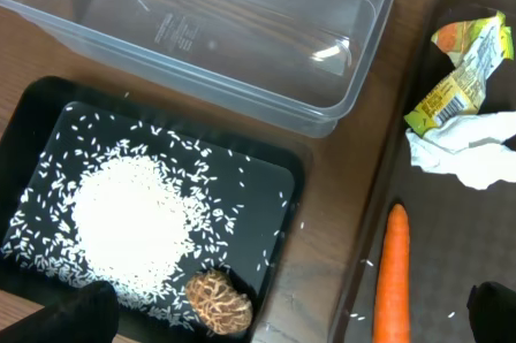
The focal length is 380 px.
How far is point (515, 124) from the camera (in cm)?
32.2
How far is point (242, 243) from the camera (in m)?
0.343
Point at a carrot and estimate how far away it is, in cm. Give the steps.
Pixel: (392, 334)
Opposite edges: (377, 290), (408, 290)
Apparent size = 408 − 377 = 31 px
Actual size ≈ 2.6 cm
Depth = focal length × actual size / apparent size = 380 × 2.6 / 31 = 31.9 cm
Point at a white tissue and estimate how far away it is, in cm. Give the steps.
Pixel: (458, 150)
Opposite edges: (480, 116), (494, 182)
Apparent size = √((494 − 480)² + (182 − 116)²) = 67 px
Actual size ≈ 5.9 cm
Depth = focal length × actual size / apparent size = 380 × 5.9 / 67 = 33.5 cm
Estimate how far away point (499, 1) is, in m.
0.380
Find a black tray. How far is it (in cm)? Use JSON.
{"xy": [10, 174], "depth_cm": 34.5}
